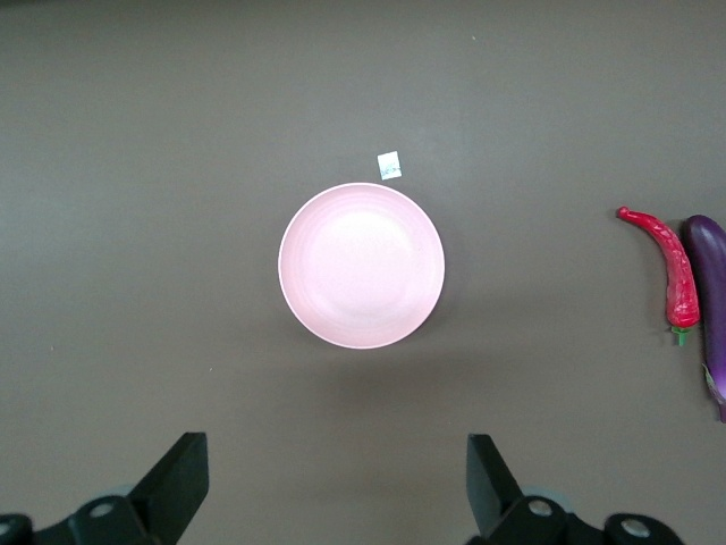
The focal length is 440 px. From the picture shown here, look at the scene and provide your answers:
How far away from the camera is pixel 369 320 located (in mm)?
542

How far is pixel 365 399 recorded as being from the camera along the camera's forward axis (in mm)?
566

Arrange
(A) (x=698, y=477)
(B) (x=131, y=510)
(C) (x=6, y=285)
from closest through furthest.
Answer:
1. (B) (x=131, y=510)
2. (A) (x=698, y=477)
3. (C) (x=6, y=285)

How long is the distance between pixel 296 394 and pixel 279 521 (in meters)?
0.185

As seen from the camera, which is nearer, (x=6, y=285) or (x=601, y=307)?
(x=601, y=307)

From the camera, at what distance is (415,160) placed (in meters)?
0.528

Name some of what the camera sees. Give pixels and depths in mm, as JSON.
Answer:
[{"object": "small white tag", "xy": [390, 167], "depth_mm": 531}]

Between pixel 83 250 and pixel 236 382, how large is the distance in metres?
0.268

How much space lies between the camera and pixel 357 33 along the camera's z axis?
1.702 feet

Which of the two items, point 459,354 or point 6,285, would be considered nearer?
point 459,354

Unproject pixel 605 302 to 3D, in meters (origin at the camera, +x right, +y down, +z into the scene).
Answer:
(0.288, 0.030, 0.528)

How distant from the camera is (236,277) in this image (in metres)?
0.563

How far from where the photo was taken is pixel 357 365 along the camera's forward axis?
56.2 cm

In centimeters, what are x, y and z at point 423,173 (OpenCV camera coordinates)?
(6.9, -12.5, 52.8)

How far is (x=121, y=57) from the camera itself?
1.791ft

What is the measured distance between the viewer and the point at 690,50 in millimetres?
489

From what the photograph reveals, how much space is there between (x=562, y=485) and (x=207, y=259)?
53.5 centimetres

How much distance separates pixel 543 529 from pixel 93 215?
0.633 m
